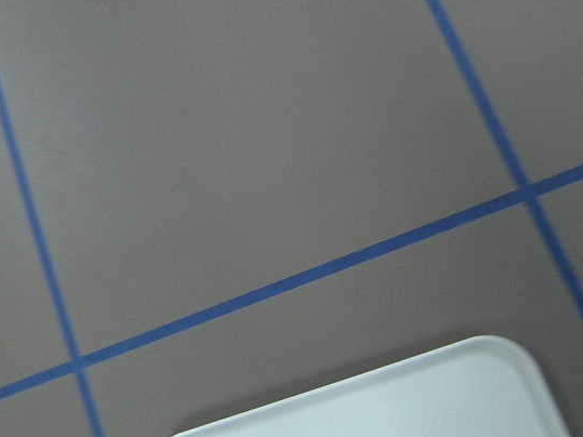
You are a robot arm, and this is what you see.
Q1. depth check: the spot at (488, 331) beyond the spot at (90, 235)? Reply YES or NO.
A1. NO.

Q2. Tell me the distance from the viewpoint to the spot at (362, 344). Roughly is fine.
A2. Estimated at 382 millimetres.

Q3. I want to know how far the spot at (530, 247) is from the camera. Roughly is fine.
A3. The camera is 371 millimetres from the spot at (530, 247).

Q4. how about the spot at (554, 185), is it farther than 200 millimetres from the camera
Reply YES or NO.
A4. YES.

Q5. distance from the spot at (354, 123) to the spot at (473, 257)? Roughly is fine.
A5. The distance is about 138 millimetres.

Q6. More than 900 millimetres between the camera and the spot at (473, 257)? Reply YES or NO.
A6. NO.

